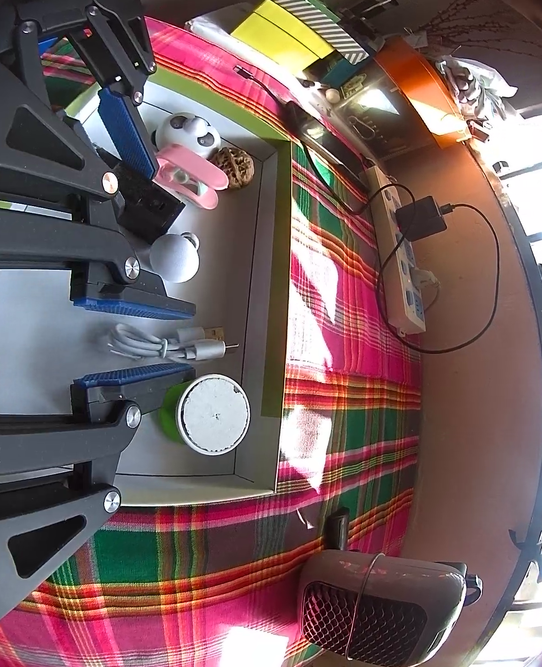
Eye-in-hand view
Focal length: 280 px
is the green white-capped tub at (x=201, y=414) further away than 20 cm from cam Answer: No
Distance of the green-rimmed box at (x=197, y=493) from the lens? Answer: 10.3 cm
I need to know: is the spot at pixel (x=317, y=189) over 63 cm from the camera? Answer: No
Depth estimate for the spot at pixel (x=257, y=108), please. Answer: 23.0 cm
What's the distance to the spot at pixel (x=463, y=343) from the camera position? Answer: 31.1 cm
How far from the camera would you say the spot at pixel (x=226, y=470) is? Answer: 14.1 cm
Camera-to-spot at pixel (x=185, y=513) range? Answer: 12.3 cm
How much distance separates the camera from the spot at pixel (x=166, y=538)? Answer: 11.1 cm
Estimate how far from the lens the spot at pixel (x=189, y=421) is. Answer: 10.2 cm
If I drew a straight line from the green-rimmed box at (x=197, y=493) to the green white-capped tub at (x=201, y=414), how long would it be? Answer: 3.6 cm
